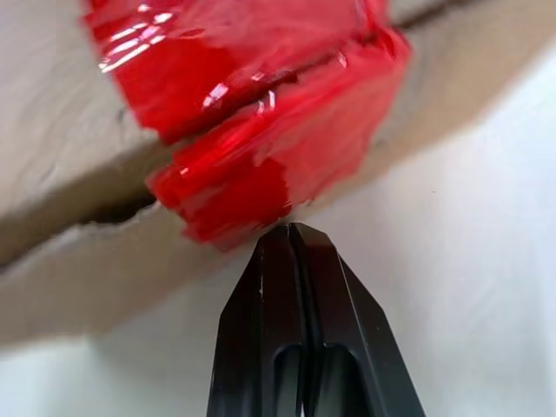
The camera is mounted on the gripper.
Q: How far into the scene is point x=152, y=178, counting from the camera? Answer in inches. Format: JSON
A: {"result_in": 2.2}
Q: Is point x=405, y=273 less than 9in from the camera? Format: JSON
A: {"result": true}
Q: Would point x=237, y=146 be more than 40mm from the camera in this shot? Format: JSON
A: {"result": true}
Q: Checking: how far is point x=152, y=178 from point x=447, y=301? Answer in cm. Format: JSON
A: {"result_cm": 8.4}
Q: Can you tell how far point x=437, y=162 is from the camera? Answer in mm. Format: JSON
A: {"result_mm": 105}
